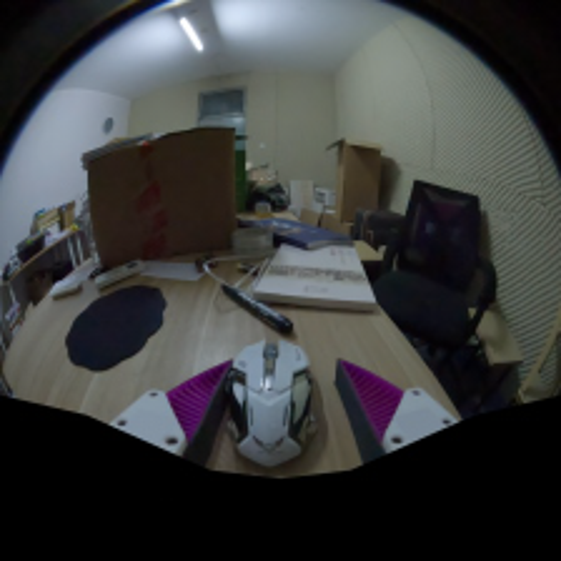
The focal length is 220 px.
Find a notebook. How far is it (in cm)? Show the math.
Position in the image: (334, 276)
Opposite edges: (264, 274), (367, 278)
Size in pixels = √((367 - 264)² + (278 - 274)²) = 103 px
Real size ≈ 17.4 cm
Distance from the camera = focal length × real size / size in pixels = 220 × 17.4 / 103 = 37.2 cm
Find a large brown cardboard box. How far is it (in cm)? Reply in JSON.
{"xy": [169, 196], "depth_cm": 44.4}
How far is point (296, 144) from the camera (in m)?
3.193
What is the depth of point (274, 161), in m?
3.321
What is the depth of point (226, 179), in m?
0.464
